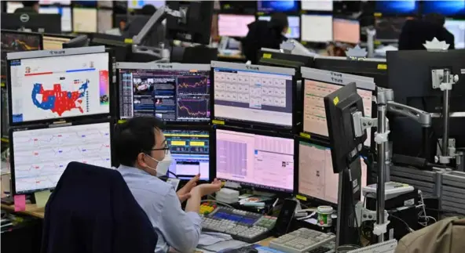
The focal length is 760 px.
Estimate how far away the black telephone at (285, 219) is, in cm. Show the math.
Edge pixels: (292, 198), (278, 236)
Real size parallel to the image plane ~ 18.6 cm
Size in pixels = sqrt((292 - 278)**2 + (236 - 198)**2) = 40 px
Distance from the camera = focal length * real size / size in pixels = 760 * 18.6 / 40 = 353.4 cm
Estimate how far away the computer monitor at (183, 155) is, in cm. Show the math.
Edge pixels: (186, 129), (186, 180)
Real size parallel to the image plane ~ 27.0 cm
Size in pixels = 180 - 129 = 51 px
Distance from the camera = focal length * real size / size in pixels = 760 * 27.0 / 51 = 402.4 cm
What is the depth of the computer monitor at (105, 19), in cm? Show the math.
Edge pixels: (104, 9), (104, 32)
Real size parallel to the image plane ~ 34.7 cm
Size in pixels = 32 - 9 = 23 px
Distance from the camera = focal length * real size / size in pixels = 760 * 34.7 / 23 = 1146.6 cm
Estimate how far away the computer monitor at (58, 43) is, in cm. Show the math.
Edge pixels: (42, 37), (70, 39)
Real size parallel to the image plane ~ 18.9 cm
Size in pixels = sqrt((70 - 42)**2 + (39 - 37)**2) = 28 px
Distance from the camera = focal length * real size / size in pixels = 760 * 18.9 / 28 = 513.0 cm
